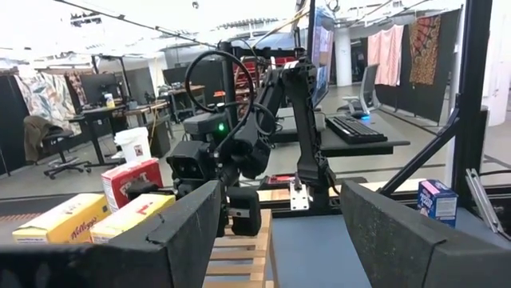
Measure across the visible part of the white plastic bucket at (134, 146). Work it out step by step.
True size ≈ 37.5 cm
Opposite edges: (120, 147), (147, 141)
Size in the image = √((147 - 120)² + (147 - 141)²) = 28 px
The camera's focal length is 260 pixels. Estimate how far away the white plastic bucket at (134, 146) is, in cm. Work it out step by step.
Depth = focal length × true size / size in the image = 260 × 37.5 / 28 = 348.2 cm
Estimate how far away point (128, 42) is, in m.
4.97
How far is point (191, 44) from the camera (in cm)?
528.3
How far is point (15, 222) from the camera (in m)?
2.67
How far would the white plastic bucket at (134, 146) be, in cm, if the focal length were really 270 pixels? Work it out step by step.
Depth = focal length × true size / size in the image = 270 × 37.5 / 28 = 361.6 cm
